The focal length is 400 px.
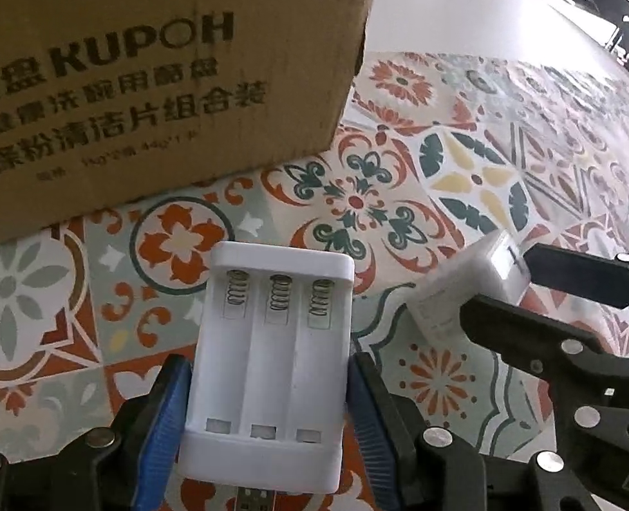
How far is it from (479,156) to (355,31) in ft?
0.475

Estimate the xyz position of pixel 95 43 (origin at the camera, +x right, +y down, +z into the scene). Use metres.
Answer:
(-0.069, -0.070, 0.101)

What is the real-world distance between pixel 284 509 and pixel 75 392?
0.319ft

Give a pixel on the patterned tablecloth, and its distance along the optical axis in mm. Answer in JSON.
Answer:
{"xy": [465, 187], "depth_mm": 233}

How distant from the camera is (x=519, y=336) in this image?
0.112m

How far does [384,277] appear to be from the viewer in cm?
18.9

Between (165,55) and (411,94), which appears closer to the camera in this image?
(165,55)

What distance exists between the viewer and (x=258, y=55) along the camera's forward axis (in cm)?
13.8

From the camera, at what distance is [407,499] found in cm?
6.6

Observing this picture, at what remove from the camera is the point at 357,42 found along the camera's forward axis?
153 millimetres

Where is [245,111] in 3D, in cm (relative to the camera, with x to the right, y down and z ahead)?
(-2.9, -6.2, 16.2)

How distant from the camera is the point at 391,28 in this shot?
32.8 centimetres

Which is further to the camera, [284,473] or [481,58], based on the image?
[481,58]

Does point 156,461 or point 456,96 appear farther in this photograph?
point 456,96

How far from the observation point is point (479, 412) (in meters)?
0.164

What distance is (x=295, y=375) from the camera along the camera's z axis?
11.6cm

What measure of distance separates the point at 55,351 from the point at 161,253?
0.220 ft

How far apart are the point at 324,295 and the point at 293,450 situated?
0.049 m
